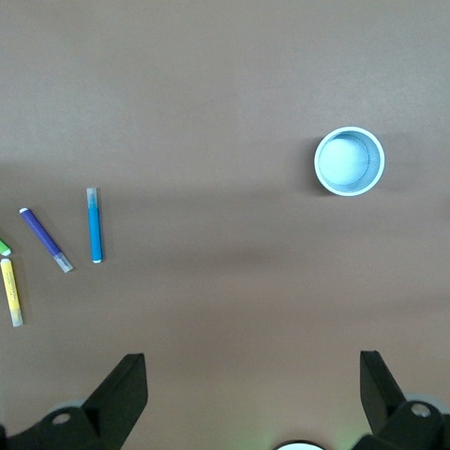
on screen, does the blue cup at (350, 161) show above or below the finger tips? above
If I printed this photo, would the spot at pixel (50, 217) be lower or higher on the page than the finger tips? higher
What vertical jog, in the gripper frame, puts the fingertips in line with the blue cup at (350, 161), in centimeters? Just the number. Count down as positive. -11.3
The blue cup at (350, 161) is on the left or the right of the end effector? right
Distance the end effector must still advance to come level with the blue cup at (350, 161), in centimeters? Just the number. 41.2
